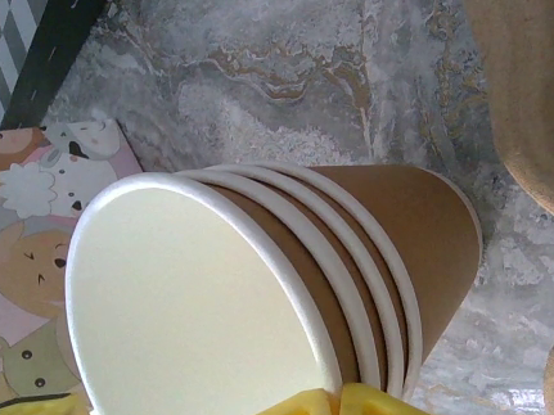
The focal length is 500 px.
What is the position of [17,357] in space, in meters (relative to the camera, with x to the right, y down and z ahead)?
(-0.141, 0.082, 0.285)

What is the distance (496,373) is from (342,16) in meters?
0.168

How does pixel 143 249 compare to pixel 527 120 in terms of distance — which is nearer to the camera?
pixel 527 120

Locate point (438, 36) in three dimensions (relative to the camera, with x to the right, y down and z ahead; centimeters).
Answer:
(6.2, -6.5, 18.8)

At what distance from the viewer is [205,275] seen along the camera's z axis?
15.1 cm

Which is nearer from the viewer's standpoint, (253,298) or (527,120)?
(527,120)

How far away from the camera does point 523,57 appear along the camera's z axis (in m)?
0.104

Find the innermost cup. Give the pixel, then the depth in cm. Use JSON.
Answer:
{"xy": [199, 301], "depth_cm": 15.4}

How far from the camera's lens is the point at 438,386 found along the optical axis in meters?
0.227

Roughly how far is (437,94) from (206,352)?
12.9cm

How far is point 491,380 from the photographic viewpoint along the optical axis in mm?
203

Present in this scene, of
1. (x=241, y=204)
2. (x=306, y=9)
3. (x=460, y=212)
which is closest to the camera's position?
(x=241, y=204)

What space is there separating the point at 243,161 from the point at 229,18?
0.080 meters

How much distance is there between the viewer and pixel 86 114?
47.5 cm

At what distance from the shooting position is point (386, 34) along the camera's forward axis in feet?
0.675

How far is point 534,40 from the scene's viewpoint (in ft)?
0.335

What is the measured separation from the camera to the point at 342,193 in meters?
0.118
